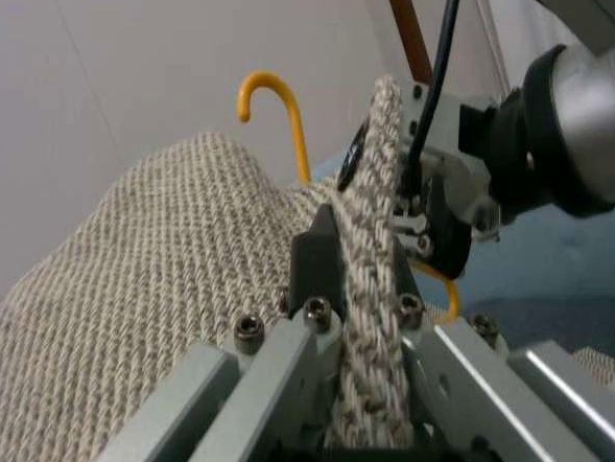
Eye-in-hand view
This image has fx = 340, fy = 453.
Prompt: How far does pixel 62,78 lie from the point of view of this shot?
Response: Somewhere near 667 mm.

Prompt: For this image, determine the depth of pixel 2,21.
Response: About 628 mm from the camera.

Prompt: How far is pixel 118,33 from where the picture was taken?
Response: I'd estimate 706 mm.

Prompt: what's the real distance pixel 63,152 to pixel 40,76
Response: roughly 114 mm

Prompt: Where along the depth axis is pixel 40,76, counting from the camera?
Response: Its depth is about 650 mm.

